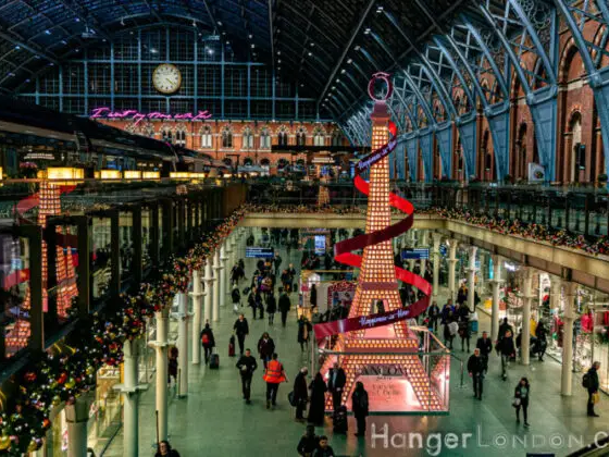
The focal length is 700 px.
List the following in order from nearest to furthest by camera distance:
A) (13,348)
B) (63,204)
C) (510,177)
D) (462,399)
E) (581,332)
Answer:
(13,348) < (63,204) < (462,399) < (581,332) < (510,177)

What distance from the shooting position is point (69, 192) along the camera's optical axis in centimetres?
882

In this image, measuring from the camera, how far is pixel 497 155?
35791 millimetres

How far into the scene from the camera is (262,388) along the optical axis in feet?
61.1

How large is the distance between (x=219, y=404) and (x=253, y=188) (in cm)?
2845

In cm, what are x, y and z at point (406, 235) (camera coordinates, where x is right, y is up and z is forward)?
(725, -50, 4960)

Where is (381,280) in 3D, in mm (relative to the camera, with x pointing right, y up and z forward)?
(1989, -1340, 18046)

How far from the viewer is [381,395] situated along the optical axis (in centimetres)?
1725

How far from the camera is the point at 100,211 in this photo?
8.53m

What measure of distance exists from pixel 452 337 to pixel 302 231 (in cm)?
2809

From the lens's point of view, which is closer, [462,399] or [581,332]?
[462,399]

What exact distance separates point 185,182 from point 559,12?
48.0ft

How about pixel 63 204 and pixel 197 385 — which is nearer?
pixel 63 204

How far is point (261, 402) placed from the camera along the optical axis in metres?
17.3

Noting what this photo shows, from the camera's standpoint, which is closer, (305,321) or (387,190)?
(387,190)

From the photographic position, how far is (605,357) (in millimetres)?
19879

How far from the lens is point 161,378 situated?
45.6 ft

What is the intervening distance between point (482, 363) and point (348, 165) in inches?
1580

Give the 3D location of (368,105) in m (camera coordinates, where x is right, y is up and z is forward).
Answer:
(5.96, 11.55, 65.14)

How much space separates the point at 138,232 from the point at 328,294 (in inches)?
637

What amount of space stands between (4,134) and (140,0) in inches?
2651

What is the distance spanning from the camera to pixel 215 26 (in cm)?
7433

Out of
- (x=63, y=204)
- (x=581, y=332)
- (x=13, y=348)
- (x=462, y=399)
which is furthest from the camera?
(x=581, y=332)
